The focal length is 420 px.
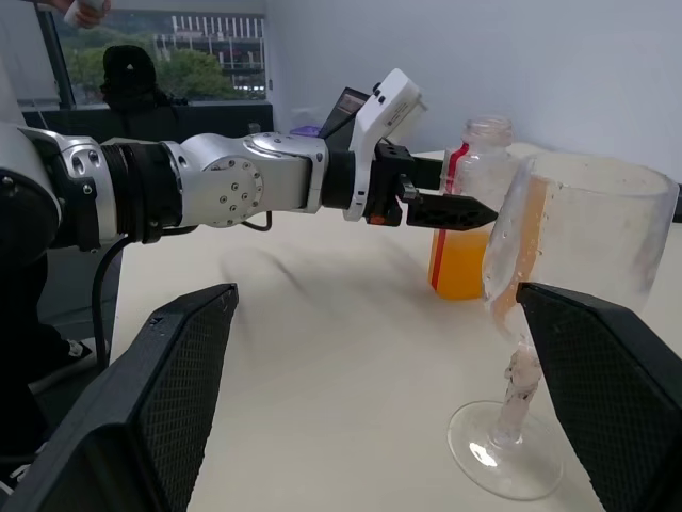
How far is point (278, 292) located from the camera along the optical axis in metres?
0.39

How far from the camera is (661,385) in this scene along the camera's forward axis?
61mm

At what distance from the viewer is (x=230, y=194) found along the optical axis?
30.1 cm

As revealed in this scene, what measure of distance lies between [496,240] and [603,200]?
0.05 meters

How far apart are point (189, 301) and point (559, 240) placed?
0.446ft

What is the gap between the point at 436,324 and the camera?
0.35 metres

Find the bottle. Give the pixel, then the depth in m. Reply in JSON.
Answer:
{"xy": [460, 262], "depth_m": 0.364}

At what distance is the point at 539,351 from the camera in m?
0.10

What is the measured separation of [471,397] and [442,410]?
0.95 inches

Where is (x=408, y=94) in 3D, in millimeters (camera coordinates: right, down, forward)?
(50, -115, 290)

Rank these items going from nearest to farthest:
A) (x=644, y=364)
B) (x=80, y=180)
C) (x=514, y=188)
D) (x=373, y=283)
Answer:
(x=644, y=364)
(x=514, y=188)
(x=80, y=180)
(x=373, y=283)

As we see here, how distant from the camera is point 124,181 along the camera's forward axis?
0.859 ft

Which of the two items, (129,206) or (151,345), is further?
(129,206)

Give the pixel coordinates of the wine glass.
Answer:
(575,234)

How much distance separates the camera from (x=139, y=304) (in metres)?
0.37

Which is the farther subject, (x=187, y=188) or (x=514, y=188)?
(x=187, y=188)

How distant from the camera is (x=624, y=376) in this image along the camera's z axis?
0.218 feet

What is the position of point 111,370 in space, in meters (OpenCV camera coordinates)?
(-0.035, 0.017, 0.065)

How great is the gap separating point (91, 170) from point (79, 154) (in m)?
0.01
